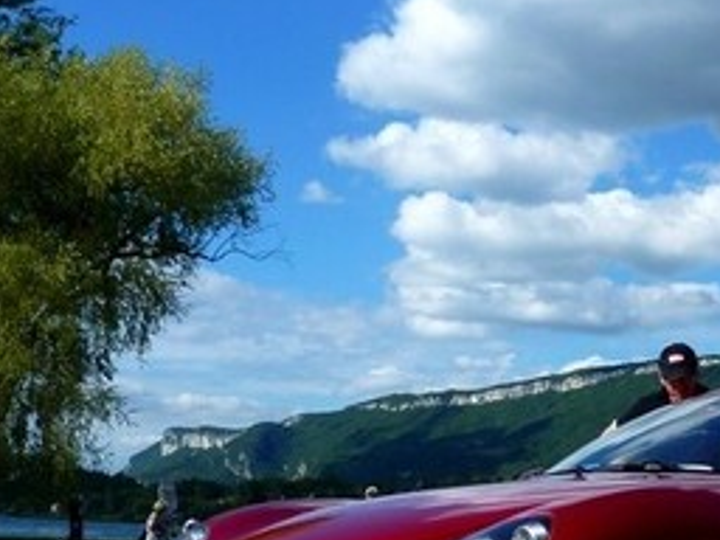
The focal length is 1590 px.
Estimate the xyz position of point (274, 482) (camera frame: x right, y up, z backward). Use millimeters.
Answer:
(-3530, -8766, -65461)

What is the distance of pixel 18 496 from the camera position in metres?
37.1

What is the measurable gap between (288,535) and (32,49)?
1584 inches

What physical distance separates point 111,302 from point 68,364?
185cm

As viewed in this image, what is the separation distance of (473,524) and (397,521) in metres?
0.32

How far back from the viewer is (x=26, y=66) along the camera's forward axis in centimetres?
4126

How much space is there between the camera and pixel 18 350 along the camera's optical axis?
118 ft

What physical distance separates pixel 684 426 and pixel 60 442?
31.5m

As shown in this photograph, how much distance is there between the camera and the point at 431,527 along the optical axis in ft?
14.2

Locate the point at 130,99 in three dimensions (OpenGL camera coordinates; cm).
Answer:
(-527, 390, -3782)

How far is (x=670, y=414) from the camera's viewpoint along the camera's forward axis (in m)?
5.92

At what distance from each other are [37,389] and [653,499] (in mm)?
32884

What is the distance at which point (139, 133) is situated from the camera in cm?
3726

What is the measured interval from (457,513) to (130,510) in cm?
6732

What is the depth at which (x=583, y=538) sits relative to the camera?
13.2 ft

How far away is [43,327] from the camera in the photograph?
36145mm

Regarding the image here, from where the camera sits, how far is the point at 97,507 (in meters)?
43.0

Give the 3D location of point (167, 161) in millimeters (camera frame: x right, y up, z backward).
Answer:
(-4400, 2459, -37372)
